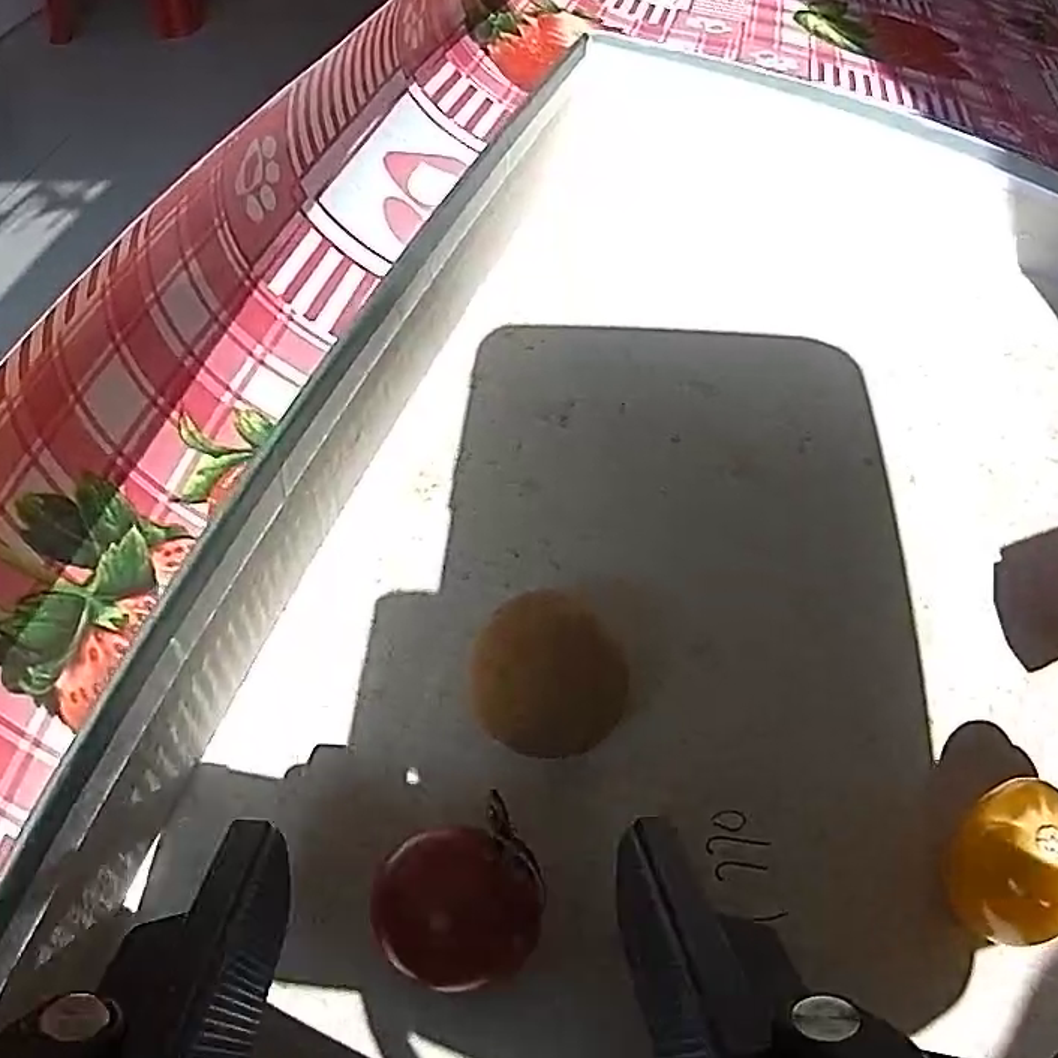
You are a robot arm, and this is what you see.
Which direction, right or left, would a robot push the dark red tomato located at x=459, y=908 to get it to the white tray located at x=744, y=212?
Right.
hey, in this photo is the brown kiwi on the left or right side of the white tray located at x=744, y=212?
Left.
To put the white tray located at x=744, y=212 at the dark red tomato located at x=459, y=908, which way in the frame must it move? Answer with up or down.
Down.
